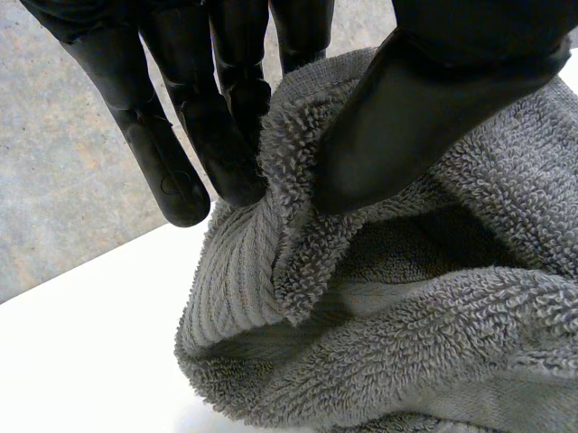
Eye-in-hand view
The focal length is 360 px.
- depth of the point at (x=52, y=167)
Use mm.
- From the viewpoint of this photo, the point at (x=52, y=167) is 537 millimetres away.
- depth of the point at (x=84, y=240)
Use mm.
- From the viewpoint of this photo, the point at (x=84, y=240) is 575 millimetres away.
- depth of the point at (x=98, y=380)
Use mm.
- From the viewpoint of this photo, the point at (x=98, y=380) is 338 millimetres away.
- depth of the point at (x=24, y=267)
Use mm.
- From the viewpoint of this photo, the point at (x=24, y=267) is 549 millimetres away.
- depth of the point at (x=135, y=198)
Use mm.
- From the viewpoint of this photo, the point at (x=135, y=198) is 594 millimetres away.
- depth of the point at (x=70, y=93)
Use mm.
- From the viewpoint of this photo, the point at (x=70, y=93) is 528 millimetres away.
